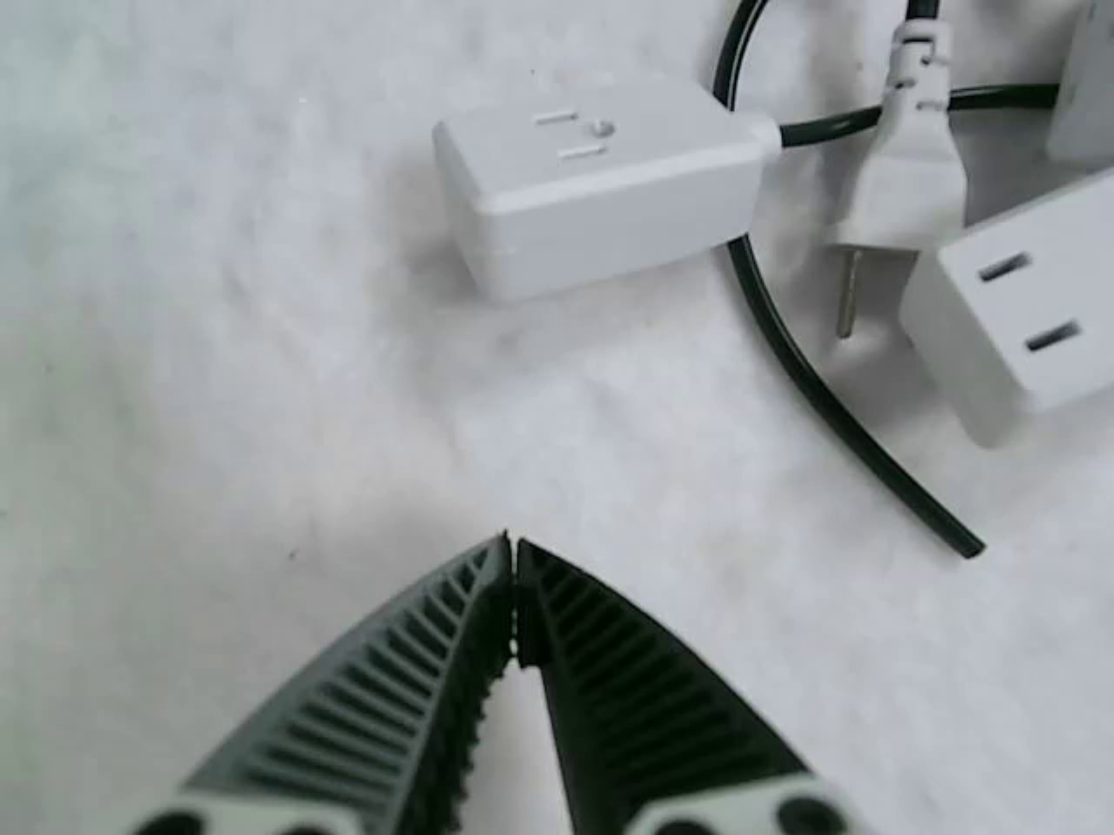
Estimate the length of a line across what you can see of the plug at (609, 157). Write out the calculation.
True span ≈ 2.9 cm
Opposite edges: (595, 89), (634, 269)
Apparent span = sqrt((634 - 595)^2 + (269 - 89)^2) = 184 px
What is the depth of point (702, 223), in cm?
12.0
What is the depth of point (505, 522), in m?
0.130
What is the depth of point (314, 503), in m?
0.133
